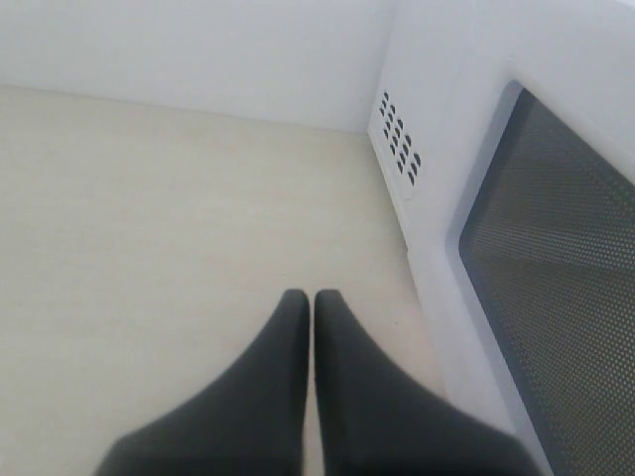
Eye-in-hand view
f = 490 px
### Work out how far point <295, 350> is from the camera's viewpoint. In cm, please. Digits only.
8.4

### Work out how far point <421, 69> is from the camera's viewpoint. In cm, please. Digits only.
47.5

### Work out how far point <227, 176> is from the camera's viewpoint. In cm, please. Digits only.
53.7

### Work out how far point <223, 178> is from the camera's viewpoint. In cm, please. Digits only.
53.2

